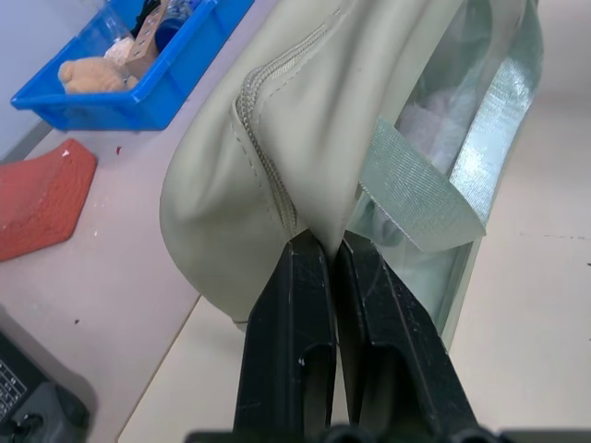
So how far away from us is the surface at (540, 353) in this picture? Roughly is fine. 0.18 metres
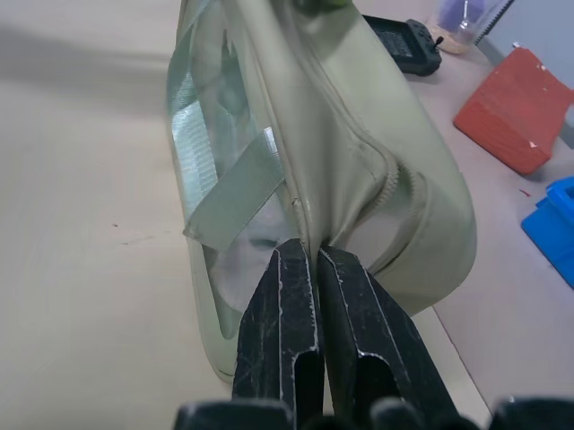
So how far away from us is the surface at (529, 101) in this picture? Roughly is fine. 0.49 metres
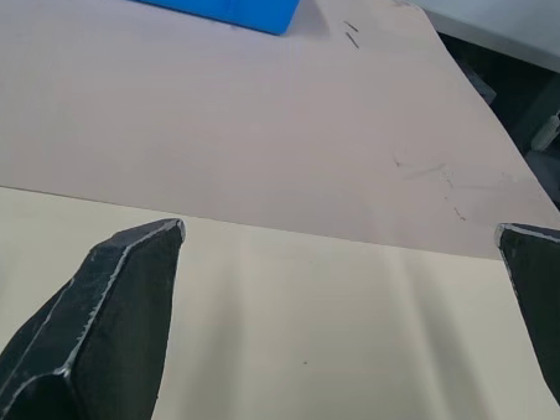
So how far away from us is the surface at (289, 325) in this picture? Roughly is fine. 0.17 metres
